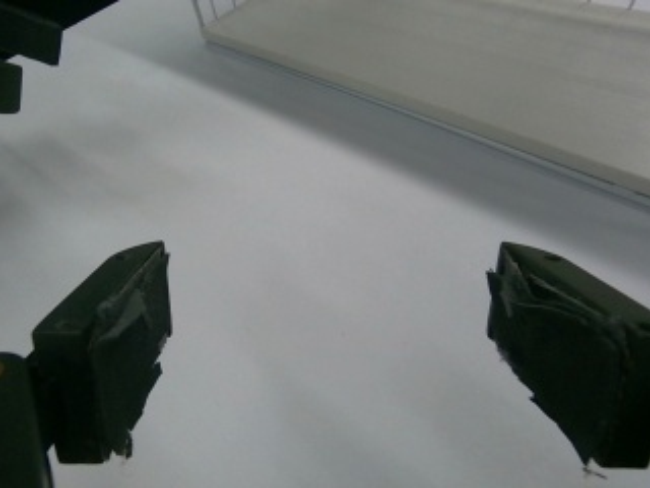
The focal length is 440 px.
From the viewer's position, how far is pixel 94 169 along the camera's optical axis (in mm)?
296

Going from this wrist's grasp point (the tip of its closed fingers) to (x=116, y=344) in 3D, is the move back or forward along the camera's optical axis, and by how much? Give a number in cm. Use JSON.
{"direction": "back", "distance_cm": 4.4}

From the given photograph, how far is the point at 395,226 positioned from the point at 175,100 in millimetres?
208

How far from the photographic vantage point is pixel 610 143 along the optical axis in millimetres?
242

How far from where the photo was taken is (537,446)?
171 mm

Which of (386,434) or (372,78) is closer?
(386,434)

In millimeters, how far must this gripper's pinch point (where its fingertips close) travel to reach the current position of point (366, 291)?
109

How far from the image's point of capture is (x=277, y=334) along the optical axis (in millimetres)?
209

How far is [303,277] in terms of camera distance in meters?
0.228

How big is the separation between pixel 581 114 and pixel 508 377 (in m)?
0.160

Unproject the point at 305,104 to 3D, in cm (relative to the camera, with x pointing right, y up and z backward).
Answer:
(-1.4, 9.9, -31.5)

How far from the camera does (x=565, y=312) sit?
3.00 inches

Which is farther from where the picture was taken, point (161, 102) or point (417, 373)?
point (161, 102)

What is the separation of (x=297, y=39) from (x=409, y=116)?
0.407ft

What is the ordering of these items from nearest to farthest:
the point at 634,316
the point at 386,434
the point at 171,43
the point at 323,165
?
the point at 634,316 < the point at 386,434 < the point at 323,165 < the point at 171,43

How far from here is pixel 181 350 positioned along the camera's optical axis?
0.208m

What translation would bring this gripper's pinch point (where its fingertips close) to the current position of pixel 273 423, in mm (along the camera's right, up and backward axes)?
(-22, -69, -72)

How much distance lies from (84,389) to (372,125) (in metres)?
0.260

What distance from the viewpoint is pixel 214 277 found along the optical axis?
23.4cm

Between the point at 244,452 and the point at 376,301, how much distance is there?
89mm

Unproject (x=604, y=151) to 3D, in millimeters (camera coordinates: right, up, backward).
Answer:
(144, 48, -239)

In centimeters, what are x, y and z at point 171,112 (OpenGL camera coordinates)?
(-11.7, 10.0, -32.7)

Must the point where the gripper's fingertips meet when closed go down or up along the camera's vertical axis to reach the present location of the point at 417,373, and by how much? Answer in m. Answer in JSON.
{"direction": "down", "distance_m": 0.049}

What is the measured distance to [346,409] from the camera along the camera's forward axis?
18.6 centimetres

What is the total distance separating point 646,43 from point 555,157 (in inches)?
4.59

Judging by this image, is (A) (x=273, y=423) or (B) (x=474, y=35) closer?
(A) (x=273, y=423)

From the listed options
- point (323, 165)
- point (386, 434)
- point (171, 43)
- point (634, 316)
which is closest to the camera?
point (634, 316)
